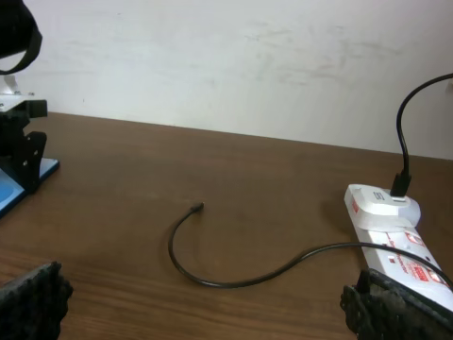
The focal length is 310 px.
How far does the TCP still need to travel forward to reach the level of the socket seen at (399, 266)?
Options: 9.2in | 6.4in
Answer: 6.4in
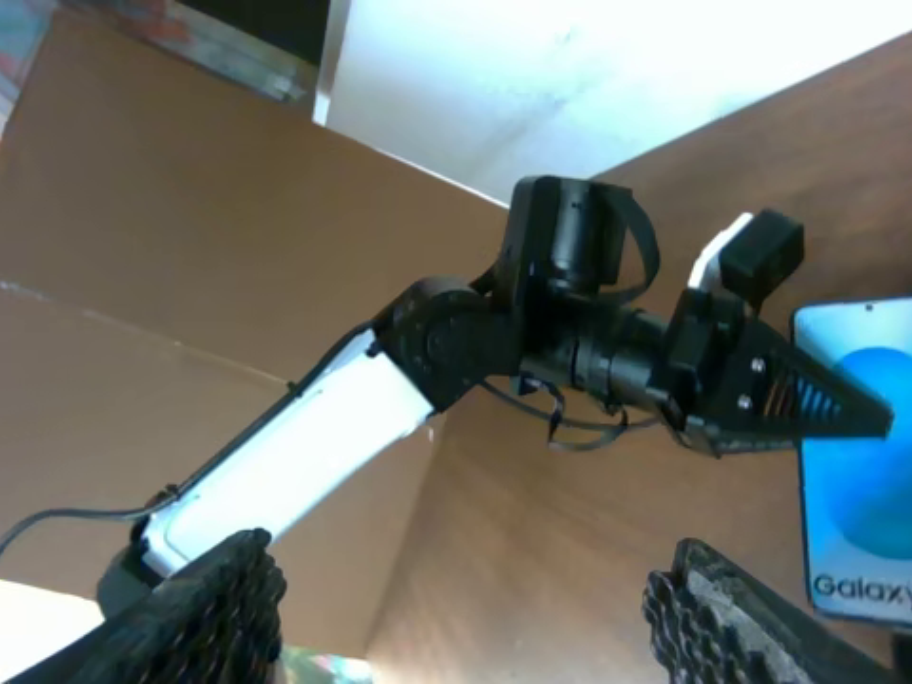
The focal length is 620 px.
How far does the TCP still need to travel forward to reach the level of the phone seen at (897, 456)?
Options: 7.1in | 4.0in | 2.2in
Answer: 7.1in
